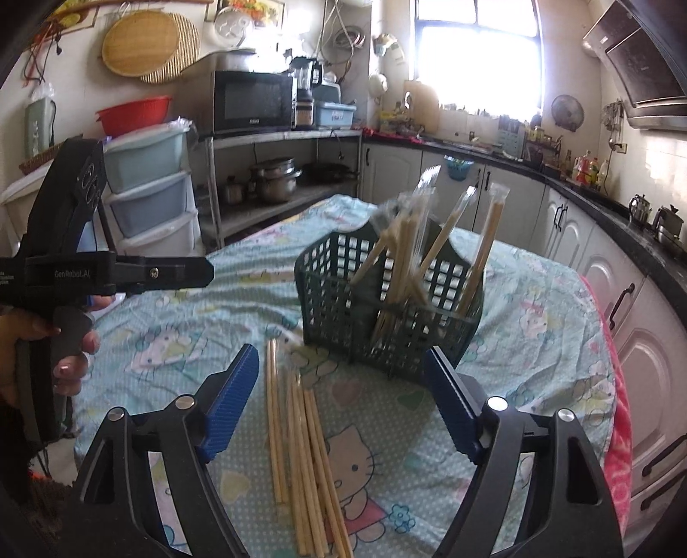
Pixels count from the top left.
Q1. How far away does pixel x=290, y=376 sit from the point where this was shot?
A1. 26.6 cm

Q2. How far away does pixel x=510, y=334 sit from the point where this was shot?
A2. 31.8 cm

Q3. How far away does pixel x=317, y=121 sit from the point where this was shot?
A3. 125.8 cm

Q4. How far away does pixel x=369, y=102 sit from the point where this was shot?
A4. 170.2 cm

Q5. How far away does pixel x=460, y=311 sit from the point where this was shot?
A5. 24.6 cm

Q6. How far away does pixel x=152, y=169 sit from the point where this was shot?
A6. 61.8 cm

